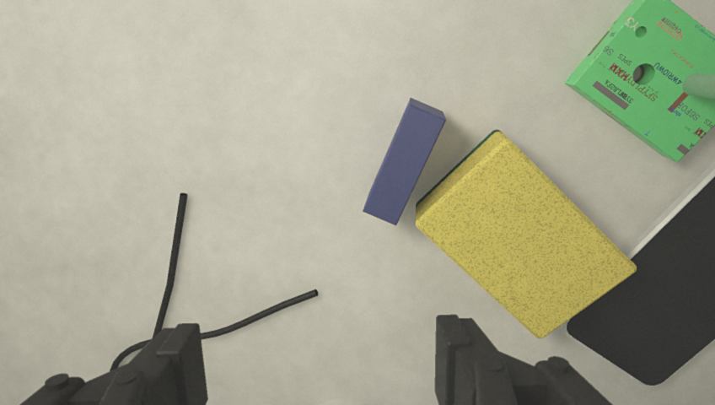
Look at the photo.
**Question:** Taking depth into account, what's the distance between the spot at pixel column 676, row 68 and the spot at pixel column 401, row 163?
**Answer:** approx. 14.0 cm

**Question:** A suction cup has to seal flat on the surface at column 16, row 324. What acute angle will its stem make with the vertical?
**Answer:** approx. 0°

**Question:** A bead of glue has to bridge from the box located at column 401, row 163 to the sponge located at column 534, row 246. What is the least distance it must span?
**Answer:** approx. 0.9 cm

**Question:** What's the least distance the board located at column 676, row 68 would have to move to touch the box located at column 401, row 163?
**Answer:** approx. 6.5 cm

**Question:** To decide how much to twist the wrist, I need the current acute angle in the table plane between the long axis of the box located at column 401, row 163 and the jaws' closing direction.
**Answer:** approx. 67°

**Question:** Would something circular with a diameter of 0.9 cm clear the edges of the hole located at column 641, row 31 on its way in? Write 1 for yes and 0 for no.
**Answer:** 0

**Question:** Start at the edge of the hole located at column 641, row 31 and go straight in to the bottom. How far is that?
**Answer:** approx. 0.4 cm

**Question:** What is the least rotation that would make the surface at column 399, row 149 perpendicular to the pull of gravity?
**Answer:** approx. 0°

